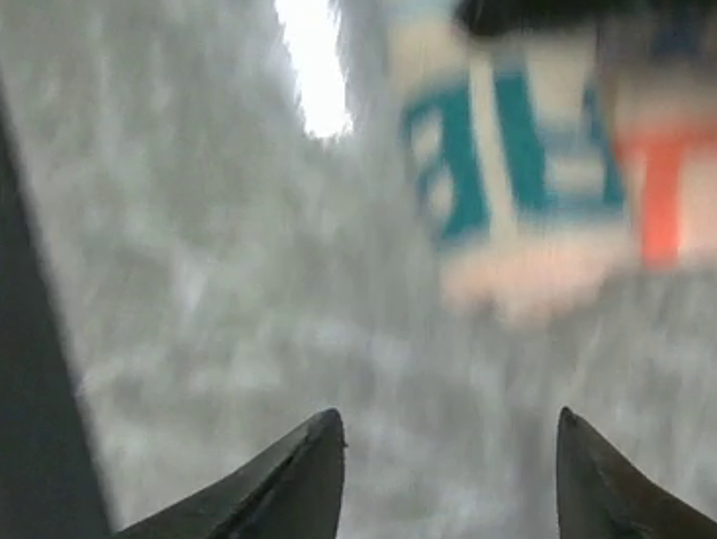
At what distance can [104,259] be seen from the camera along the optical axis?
27.7cm

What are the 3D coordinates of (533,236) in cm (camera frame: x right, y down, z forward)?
(4.3, -0.8, 18.8)

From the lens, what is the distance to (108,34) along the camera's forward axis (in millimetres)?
266

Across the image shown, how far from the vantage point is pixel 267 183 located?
0.26m

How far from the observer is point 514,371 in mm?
251

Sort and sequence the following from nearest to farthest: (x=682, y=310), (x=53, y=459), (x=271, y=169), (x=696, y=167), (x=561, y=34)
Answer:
1. (x=561, y=34)
2. (x=696, y=167)
3. (x=682, y=310)
4. (x=271, y=169)
5. (x=53, y=459)

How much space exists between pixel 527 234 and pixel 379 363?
90 millimetres

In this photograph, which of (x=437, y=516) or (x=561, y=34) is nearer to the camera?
(x=561, y=34)

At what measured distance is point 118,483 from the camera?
0.29 metres

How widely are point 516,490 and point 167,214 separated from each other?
5.91 inches

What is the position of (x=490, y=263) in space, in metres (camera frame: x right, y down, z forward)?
(0.033, -0.001, 0.192)

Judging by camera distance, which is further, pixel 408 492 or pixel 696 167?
pixel 408 492

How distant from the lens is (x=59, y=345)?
0.28m

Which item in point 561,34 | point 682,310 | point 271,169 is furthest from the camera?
point 271,169

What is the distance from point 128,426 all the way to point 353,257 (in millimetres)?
103

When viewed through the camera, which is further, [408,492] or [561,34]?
[408,492]

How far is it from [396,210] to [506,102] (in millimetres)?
69

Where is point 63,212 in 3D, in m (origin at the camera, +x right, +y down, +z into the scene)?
(-0.098, -0.018, 0.278)

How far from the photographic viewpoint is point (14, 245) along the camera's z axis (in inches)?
11.11

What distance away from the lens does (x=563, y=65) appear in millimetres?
195

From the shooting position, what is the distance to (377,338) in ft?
0.85

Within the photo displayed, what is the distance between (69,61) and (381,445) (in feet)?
0.53

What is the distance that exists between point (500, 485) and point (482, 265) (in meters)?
0.10
